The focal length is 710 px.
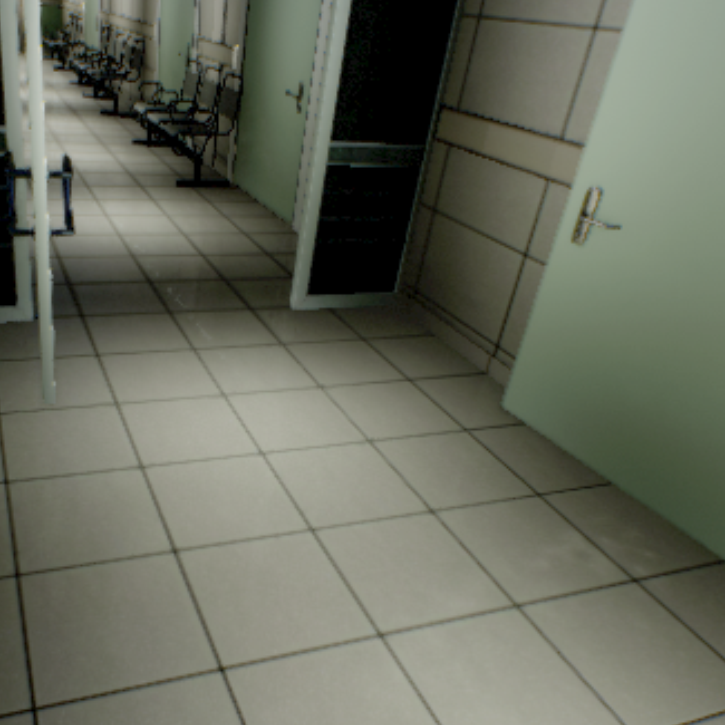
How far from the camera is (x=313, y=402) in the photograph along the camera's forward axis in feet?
11.0

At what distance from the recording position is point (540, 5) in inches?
142

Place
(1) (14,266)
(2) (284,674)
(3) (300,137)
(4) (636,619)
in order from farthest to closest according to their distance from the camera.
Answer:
(3) (300,137), (1) (14,266), (4) (636,619), (2) (284,674)

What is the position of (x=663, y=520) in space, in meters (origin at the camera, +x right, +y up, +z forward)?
(1.14, -0.63, 2.99)

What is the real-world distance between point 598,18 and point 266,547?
259 centimetres

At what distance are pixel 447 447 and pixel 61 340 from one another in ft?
6.48

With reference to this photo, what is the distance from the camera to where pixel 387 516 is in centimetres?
266

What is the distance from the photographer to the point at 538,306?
336cm

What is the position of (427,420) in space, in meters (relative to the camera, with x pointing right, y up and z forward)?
(0.27, -0.28, 3.39)

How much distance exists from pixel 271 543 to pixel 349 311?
2.32 m

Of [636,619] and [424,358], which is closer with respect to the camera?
[636,619]

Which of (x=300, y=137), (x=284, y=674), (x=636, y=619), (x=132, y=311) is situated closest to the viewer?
(x=284, y=674)

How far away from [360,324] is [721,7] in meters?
2.23

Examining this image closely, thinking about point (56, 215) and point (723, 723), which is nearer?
point (723, 723)

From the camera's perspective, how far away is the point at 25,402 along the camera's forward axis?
288 centimetres

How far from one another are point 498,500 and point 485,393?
95cm

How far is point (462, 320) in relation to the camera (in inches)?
165

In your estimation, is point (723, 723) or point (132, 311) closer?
point (723, 723)

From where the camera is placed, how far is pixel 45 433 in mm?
2699

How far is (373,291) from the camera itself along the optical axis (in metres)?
4.63

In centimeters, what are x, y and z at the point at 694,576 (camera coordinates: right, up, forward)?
(114, -77, 270)

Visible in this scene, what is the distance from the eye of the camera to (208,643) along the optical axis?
1.93 m

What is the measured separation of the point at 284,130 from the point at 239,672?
5.02 m
